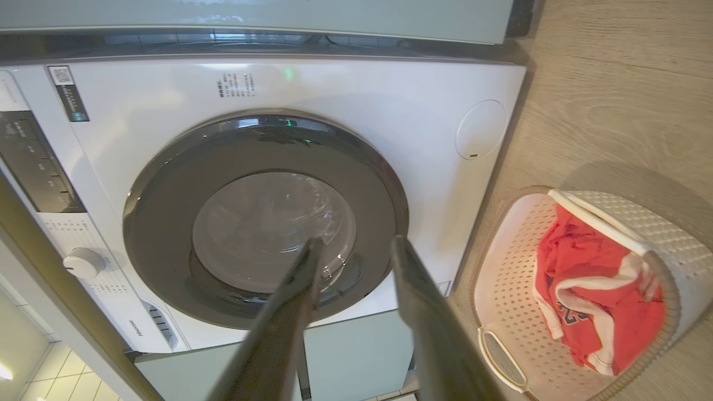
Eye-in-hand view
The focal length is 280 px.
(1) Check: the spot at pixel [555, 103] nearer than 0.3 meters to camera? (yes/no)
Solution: No.
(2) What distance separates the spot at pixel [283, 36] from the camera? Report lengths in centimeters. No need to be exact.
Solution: 40 centimeters or so.
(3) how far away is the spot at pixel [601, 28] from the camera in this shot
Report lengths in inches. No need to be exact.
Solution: 15 inches.
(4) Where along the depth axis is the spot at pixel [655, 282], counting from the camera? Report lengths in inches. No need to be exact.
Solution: I'd say 12 inches.
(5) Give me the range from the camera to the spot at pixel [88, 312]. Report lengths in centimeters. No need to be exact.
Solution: Somewhere near 52 centimeters.
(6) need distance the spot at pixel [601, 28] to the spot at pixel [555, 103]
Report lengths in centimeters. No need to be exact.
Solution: Roughly 12 centimeters.
